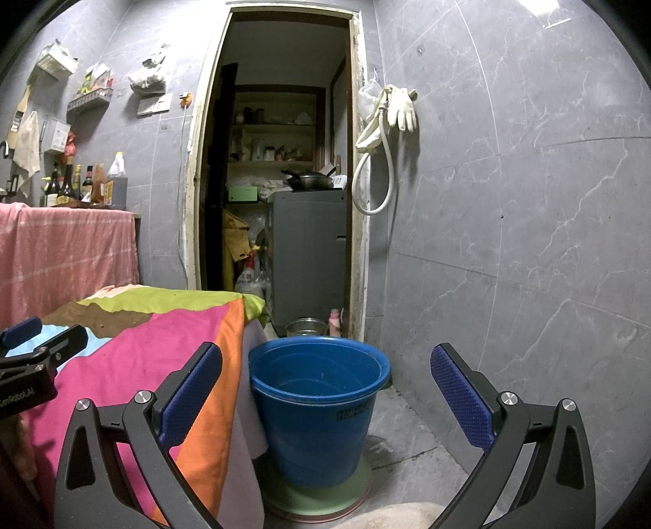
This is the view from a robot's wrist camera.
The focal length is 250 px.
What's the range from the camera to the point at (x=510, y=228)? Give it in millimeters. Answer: I'd estimate 436 millimeters.
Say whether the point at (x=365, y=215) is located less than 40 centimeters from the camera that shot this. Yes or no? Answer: no
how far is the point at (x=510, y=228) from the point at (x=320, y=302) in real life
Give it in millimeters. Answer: Roughly 1121 millimeters in a straight line.
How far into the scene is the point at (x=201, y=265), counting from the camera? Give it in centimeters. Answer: Looks like 98.7 centimeters.
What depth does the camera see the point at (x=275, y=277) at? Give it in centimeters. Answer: Looks like 134.8 centimeters.
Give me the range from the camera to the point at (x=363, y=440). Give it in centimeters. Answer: 40.1 centimeters or so.
